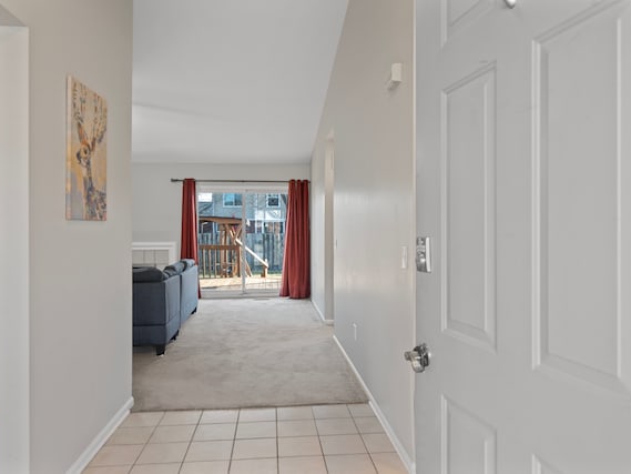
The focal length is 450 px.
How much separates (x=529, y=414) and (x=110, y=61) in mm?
2708

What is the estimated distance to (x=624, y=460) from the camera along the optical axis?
0.55 metres

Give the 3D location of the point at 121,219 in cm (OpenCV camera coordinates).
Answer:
(-118, -11, 277)

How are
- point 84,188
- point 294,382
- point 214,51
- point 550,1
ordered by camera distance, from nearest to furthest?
point 550,1 < point 84,188 < point 294,382 < point 214,51

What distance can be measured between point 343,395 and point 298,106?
3.57 m

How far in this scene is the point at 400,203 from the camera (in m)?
2.31

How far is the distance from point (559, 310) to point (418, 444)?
664 mm

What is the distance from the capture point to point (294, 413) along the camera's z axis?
2.86 metres

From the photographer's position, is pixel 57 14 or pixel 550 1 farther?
pixel 57 14

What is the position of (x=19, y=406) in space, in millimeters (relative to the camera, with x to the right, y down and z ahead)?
(-1122, 643, 1742)

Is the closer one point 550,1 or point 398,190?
point 550,1

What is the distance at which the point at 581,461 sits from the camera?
0.61 m

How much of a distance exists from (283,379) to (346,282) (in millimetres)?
1030

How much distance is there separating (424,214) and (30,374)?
1.62m

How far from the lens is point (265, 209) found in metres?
8.15

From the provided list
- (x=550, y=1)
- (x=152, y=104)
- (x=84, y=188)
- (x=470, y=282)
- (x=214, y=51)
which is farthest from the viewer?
(x=152, y=104)

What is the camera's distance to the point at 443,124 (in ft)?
3.25

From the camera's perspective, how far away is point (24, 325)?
5.70ft

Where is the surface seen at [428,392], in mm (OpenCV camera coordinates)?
(271, 371, 1071)

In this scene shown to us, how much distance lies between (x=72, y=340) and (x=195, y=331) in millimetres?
3128

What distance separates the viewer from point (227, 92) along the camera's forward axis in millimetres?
4967

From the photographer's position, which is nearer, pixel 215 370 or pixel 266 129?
pixel 215 370

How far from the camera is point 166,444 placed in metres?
2.46
